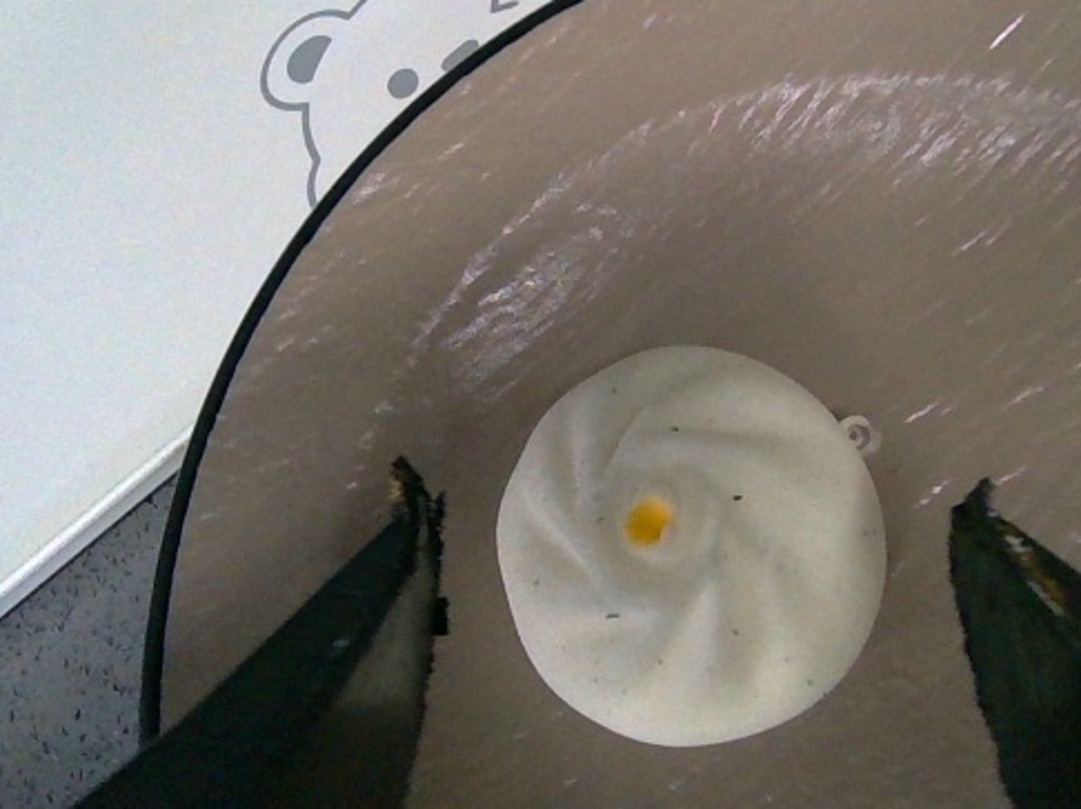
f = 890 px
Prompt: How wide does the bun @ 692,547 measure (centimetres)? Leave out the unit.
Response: 5.4

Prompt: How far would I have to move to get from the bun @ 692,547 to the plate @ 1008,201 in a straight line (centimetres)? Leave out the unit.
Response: 8.0

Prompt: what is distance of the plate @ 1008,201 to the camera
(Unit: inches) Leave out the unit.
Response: 5.8

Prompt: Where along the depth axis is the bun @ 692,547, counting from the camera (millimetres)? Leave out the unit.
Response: 119

